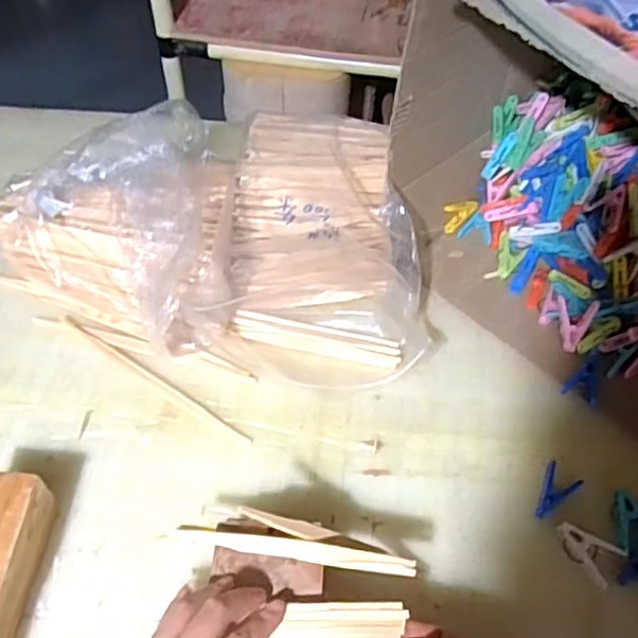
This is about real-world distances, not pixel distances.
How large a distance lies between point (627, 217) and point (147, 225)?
507 mm

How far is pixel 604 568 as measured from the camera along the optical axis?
53.7 cm

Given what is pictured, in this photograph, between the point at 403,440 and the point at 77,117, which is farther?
the point at 77,117

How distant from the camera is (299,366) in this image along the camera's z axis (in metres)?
0.654

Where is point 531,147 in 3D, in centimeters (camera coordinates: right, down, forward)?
(23.5, -19.0, 73.2)

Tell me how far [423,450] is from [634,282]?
11.68 inches

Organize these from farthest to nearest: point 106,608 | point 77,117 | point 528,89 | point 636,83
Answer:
point 77,117 > point 528,89 > point 106,608 > point 636,83

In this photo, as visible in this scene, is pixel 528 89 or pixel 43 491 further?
pixel 528 89

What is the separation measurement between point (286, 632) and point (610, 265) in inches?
19.57

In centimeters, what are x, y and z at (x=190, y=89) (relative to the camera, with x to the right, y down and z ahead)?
(-19.9, -35.4, 102.0)

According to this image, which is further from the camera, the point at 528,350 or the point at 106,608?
the point at 528,350

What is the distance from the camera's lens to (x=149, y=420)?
615 mm

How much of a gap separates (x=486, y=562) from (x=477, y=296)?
0.287 m

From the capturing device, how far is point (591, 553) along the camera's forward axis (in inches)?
21.38

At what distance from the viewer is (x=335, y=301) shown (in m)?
0.688

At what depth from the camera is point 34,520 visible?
0.514 metres

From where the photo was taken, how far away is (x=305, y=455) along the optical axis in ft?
1.967

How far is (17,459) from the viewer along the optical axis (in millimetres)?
588

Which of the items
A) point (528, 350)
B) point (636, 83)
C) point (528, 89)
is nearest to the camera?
point (636, 83)

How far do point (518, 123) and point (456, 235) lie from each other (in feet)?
0.466

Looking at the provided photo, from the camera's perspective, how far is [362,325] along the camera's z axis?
2.214 feet

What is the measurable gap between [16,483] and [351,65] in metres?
0.738

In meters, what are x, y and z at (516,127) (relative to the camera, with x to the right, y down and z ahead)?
(0.222, -0.215, 0.741)
